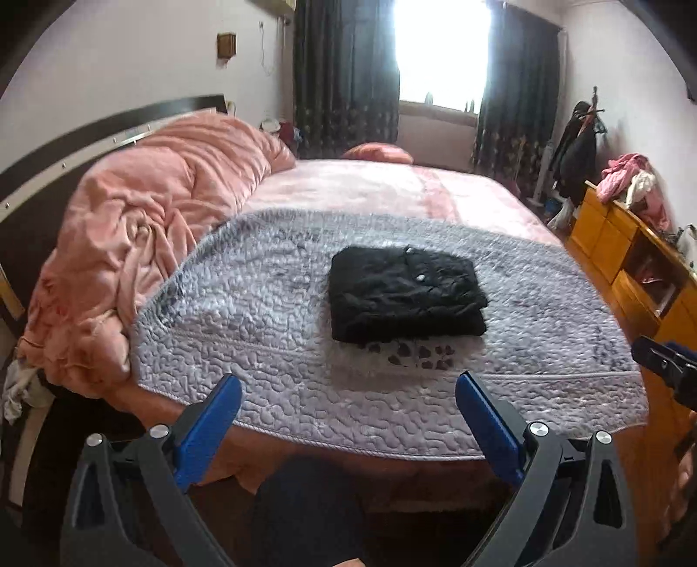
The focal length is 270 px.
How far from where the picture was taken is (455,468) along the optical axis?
0.340 m

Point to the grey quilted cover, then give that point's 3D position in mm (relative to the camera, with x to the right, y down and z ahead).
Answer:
(261, 305), at (-189, 19, 562)

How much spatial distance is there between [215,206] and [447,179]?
1.308m

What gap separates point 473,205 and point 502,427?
1234 millimetres

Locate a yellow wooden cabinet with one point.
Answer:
[627,244]

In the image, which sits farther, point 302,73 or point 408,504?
point 302,73

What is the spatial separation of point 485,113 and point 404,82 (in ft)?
3.438

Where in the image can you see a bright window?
[440, 47]

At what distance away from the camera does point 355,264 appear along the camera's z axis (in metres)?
0.571

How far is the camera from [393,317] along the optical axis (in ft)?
1.511

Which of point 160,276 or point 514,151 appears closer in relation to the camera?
point 160,276

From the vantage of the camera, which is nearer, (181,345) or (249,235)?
(181,345)

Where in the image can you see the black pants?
[407, 297]

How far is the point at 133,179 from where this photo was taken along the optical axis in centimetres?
46.7

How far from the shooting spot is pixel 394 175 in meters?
1.364

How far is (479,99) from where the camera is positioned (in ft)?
7.738

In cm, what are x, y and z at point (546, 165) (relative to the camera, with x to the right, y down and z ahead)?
(258.5, -171.1, 245.4)

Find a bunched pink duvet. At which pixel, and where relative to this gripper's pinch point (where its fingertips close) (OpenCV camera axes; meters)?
[144,244], offset (-0.474, -0.158, 0.351)

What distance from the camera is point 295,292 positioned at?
60.2 cm

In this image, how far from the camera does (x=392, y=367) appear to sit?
18.46 inches

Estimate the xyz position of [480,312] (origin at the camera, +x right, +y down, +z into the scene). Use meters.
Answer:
(0.269, 0.032, 0.499)

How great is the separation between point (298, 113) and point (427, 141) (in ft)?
5.351
